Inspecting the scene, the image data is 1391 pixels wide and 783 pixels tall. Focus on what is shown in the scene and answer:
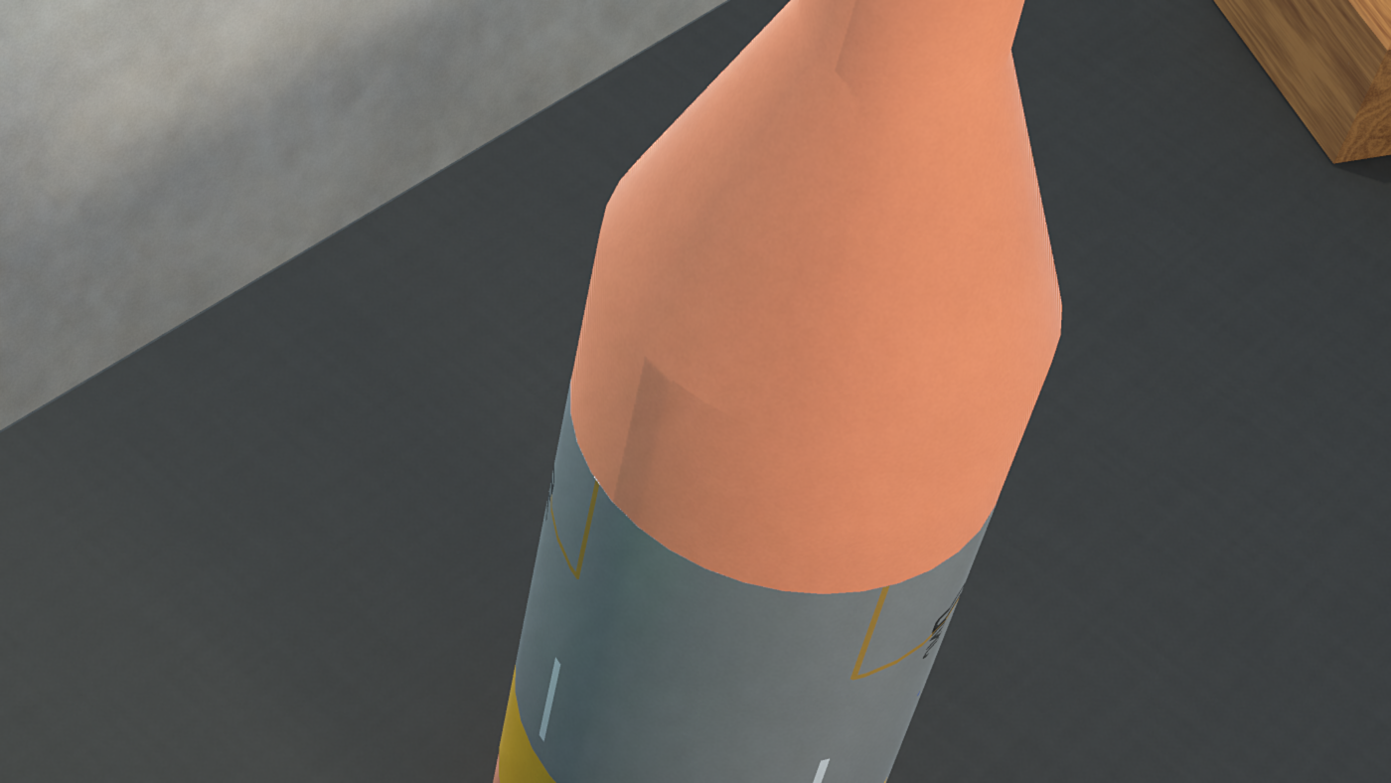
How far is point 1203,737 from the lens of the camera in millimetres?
602

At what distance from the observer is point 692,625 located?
0.428m

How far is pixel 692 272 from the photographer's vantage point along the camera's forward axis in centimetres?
38.9

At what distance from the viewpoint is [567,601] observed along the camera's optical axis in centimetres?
45.1

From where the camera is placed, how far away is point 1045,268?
40.4 cm

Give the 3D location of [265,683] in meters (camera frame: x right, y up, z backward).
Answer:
(-0.095, -0.064, -0.568)

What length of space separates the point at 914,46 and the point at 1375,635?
321mm

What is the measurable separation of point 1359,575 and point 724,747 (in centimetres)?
25.3

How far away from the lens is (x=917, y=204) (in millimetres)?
375

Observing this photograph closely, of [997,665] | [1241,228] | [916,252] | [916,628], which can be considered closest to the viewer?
[916,252]

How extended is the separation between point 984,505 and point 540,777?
0.369 feet

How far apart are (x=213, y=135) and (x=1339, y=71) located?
1.291ft

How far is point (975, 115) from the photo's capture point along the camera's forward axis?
373 millimetres

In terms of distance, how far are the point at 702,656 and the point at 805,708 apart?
0.022 meters

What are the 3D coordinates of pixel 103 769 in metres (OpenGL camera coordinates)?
(-0.125, -0.080, -0.547)

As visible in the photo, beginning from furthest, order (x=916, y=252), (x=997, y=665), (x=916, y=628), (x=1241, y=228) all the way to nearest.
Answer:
(x=1241, y=228)
(x=997, y=665)
(x=916, y=628)
(x=916, y=252)

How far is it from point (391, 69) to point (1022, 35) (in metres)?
0.296

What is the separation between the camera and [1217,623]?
0.626 metres

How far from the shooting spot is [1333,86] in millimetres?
742

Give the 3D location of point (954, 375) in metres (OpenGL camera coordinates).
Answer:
(0.039, 0.002, -0.390)

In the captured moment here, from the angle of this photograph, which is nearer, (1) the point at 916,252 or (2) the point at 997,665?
(1) the point at 916,252
